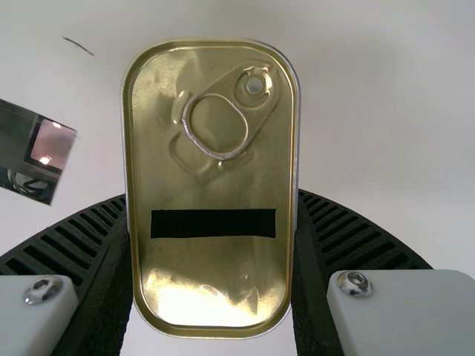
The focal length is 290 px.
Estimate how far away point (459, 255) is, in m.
0.236
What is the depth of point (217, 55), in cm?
8.7
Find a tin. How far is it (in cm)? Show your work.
Location: (211, 105)
Endpoints: (210, 39), (210, 337)
Span in pixels = 337 - 39 = 298 px
Real span: about 9.5 cm
Depth = focal length * real span / span in pixels = 290 * 9.5 / 298 = 9.2 cm
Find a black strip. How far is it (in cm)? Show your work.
Location: (177, 224)
Endpoints: (151, 224), (274, 223)
Span in pixels = sqrt((274 - 151)^2 + (224 - 223)^2) = 123 px
Real span: about 3.9 cm
Depth = focal length * real span / span in pixels = 290 * 3.9 / 123 = 9.2 cm
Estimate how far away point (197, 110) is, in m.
0.089
